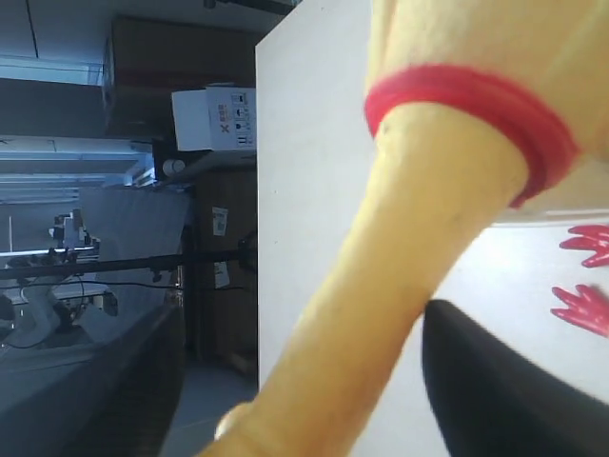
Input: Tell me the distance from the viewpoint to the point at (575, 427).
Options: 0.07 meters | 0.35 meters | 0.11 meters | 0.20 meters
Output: 0.07 meters
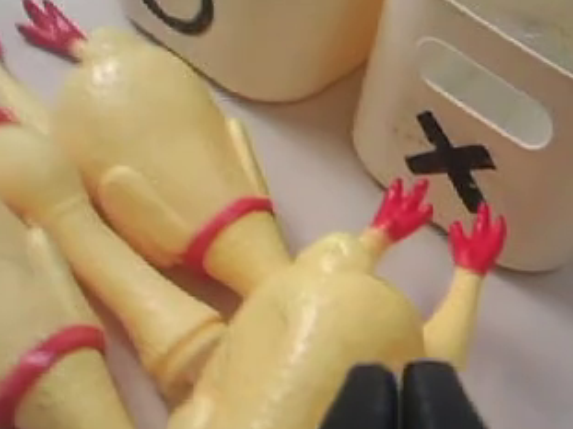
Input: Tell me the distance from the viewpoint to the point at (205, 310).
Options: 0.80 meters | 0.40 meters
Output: 0.40 meters
